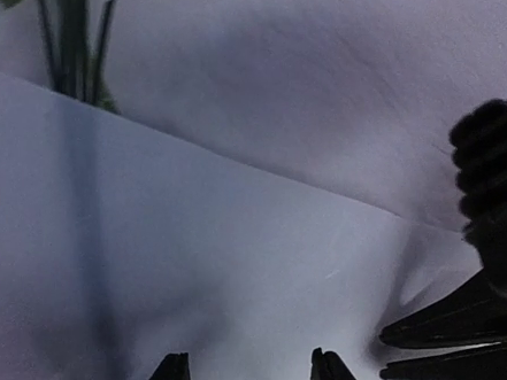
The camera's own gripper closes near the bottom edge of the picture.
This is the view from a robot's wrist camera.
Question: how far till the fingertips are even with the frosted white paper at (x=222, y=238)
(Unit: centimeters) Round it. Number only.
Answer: 6

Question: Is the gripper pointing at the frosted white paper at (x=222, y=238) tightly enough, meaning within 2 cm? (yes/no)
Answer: yes

